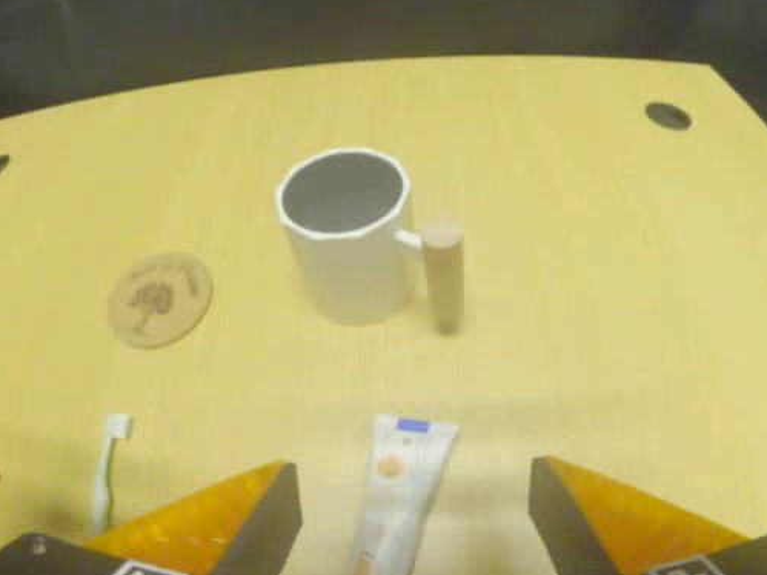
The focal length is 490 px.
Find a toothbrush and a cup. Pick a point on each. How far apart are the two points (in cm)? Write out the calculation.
Toothbrush: pixel (117, 418), depth ≈ 27.4 cm
Cup: pixel (343, 192), depth ≈ 34.0 cm
Offset in the image plane ≈ 23.5 cm
Depth offset = 34.0 - 27.4 = 6.6 cm
Distance = √(offset in the image plane² + depth offset²) = √(23.5² + 6.6²) = 24.4 cm
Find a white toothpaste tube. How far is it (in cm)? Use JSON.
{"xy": [411, 442], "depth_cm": 26.2}
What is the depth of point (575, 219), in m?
0.39
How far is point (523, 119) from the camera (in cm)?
49.4
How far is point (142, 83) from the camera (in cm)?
59.7
